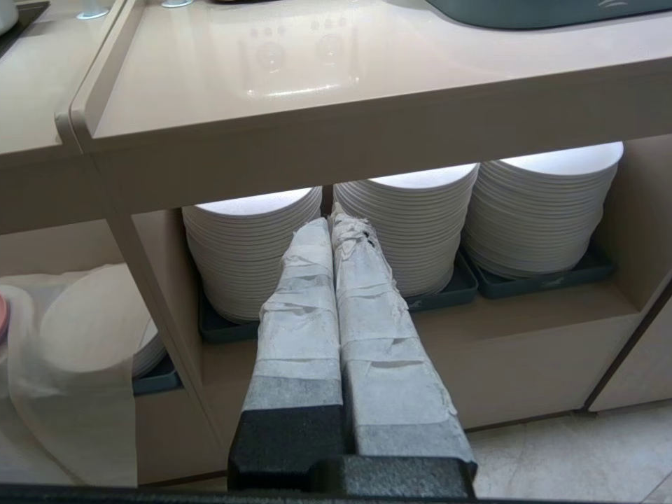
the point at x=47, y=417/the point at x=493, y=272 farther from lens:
The point at x=493, y=272
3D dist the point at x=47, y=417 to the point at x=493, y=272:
33.7 inches
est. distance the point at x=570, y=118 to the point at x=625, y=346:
25.0 inches
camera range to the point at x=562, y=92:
19.4 inches
